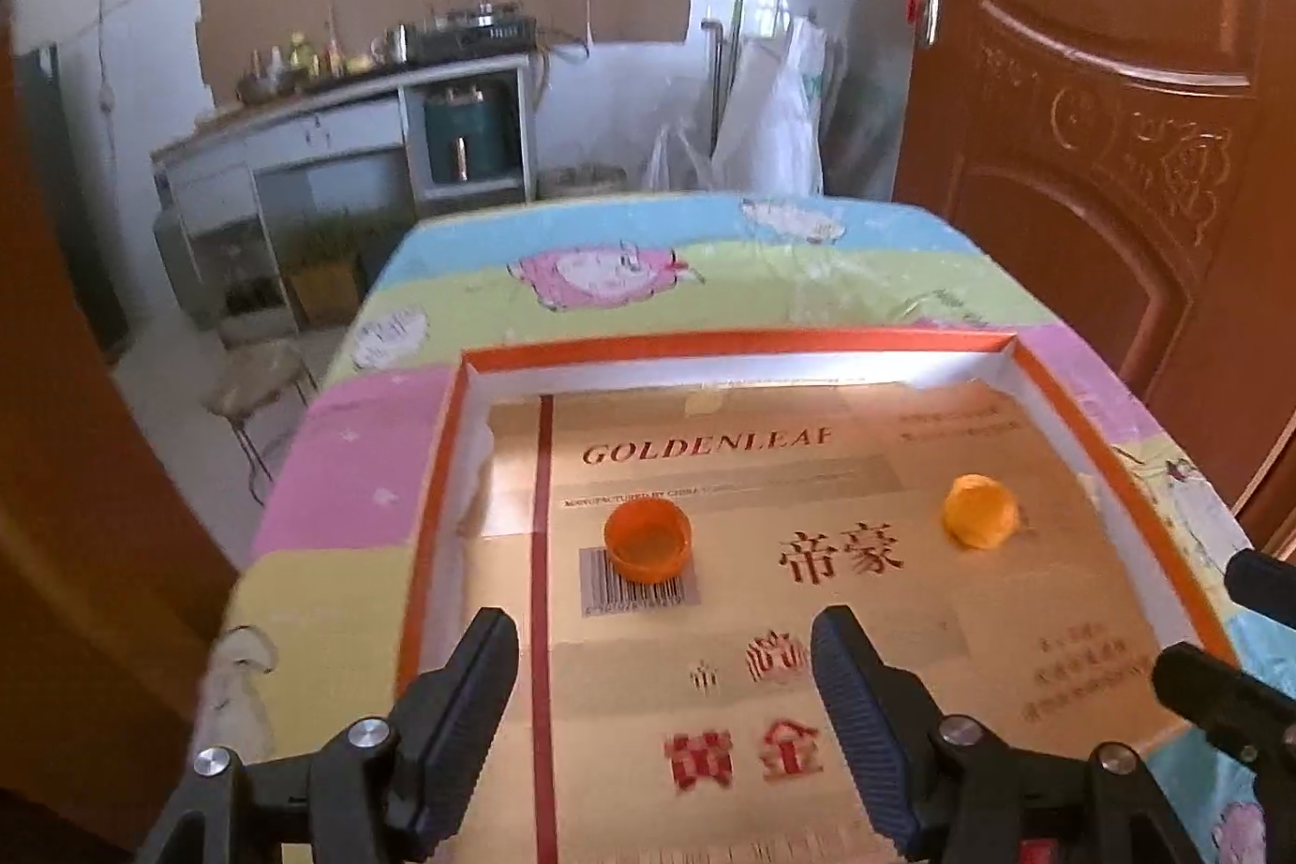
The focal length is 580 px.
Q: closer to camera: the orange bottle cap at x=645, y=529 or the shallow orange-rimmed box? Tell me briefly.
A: The closer one is the shallow orange-rimmed box.
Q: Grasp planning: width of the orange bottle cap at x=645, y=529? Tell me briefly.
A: Looks like 1.2 inches.
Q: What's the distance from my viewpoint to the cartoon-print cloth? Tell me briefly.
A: Roughly 6.8 inches.
